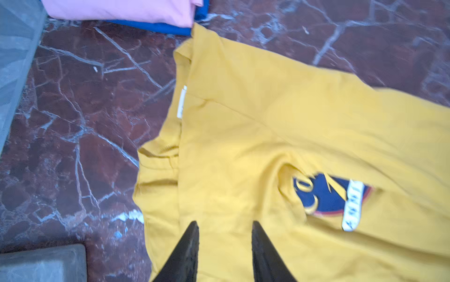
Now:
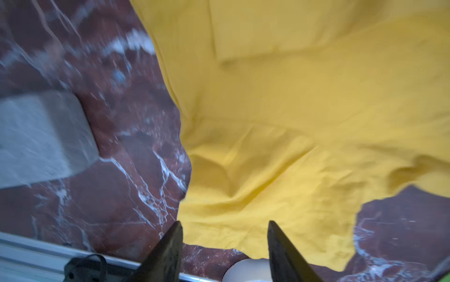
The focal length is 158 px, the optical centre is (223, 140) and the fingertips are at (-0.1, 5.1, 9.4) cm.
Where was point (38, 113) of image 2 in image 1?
[57, 272]
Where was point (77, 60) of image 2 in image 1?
[92, 222]
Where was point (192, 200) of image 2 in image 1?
out of view
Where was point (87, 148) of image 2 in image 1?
out of view
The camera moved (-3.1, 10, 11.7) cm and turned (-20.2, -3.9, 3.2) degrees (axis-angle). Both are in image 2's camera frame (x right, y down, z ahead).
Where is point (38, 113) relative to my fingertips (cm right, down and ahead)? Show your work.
Match in image 1: (57, 272)
Lens distortion: small, but non-square pixels can throw off triangulation
Estimated depth ≈ 12.2 cm
Right of the camera ≈ -14.4 cm
Down from the camera ≈ -1.9 cm
From the fingertips = (right, down, depth) - fingertips = (-14.4, -1.9, 12.2) - (-0.1, 5.1, 9.4) = (-14.3, -7.0, 2.8) cm
Between the fingers? no
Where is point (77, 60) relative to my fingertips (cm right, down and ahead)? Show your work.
Match in image 1: (92, 222)
Lens distortion: small, but non-square pixels can throw off triangulation
Estimated depth ≈ 14.3 cm
Right of the camera ≈ -13.3 cm
Down from the camera ≈ -6.8 cm
From the fingertips = (right, down, depth) - fingertips = (-13.3, -6.8, 14.3) - (-0.1, 5.1, 9.4) = (-13.2, -11.9, 4.9) cm
Between the fingers? no
